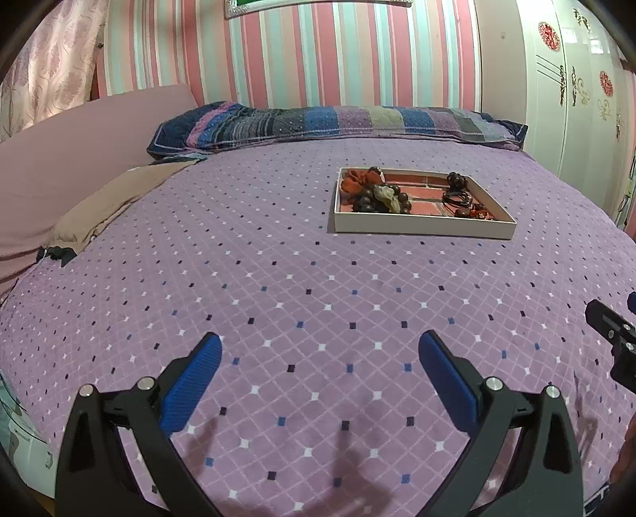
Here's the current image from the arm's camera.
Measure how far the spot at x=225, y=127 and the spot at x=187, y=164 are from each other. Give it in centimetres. 36.6 cm
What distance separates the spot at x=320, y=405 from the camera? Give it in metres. 0.176 m
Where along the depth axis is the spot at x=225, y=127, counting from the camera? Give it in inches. 44.8 in
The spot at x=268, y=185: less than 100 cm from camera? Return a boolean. true
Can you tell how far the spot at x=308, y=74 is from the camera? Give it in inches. 54.5 in
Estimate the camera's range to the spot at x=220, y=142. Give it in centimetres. 111.0 cm
